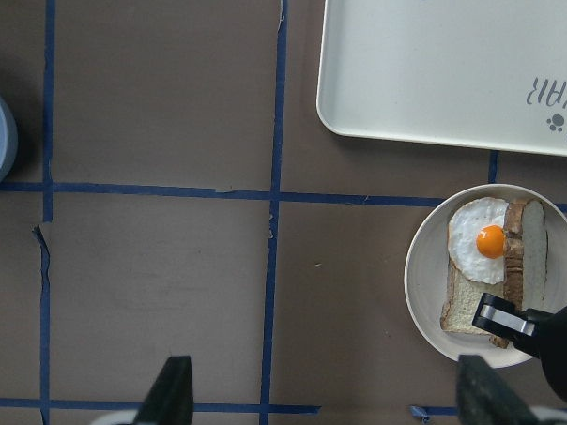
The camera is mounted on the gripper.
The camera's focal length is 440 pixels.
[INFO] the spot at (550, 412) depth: 500 mm
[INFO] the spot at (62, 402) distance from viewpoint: 478 mm
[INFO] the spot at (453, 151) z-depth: 477 mm
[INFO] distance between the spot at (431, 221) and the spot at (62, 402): 445 mm
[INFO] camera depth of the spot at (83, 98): 458 mm
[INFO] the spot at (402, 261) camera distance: 482 mm
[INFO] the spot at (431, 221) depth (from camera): 461 mm
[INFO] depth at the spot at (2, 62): 452 mm
